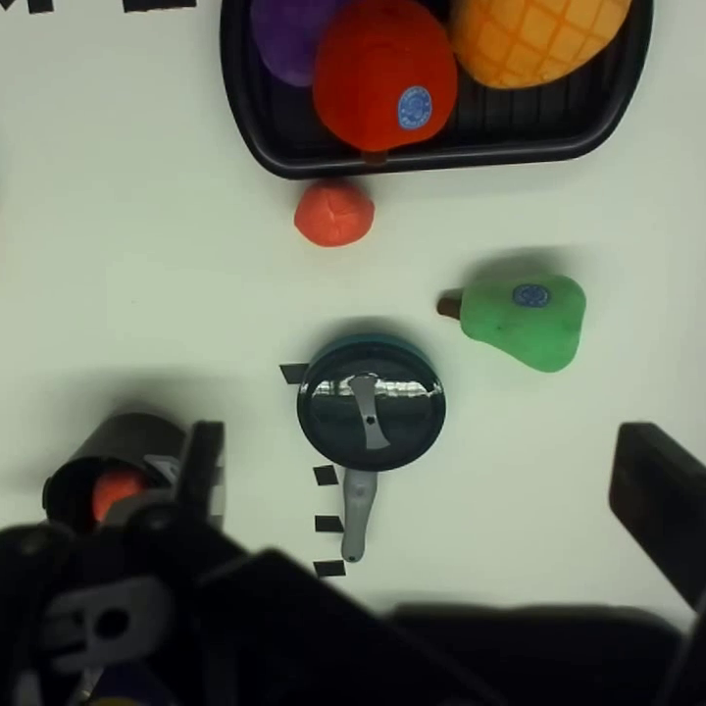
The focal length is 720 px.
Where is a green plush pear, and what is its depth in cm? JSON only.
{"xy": [528, 324], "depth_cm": 47.4}
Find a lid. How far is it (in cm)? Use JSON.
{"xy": [374, 408], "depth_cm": 54.4}
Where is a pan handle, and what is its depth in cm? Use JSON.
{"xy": [360, 511], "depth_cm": 60.9}
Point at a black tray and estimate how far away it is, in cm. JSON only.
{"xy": [528, 122], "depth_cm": 46.7}
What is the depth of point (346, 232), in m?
0.482
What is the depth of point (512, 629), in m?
0.093
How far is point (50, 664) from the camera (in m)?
0.102
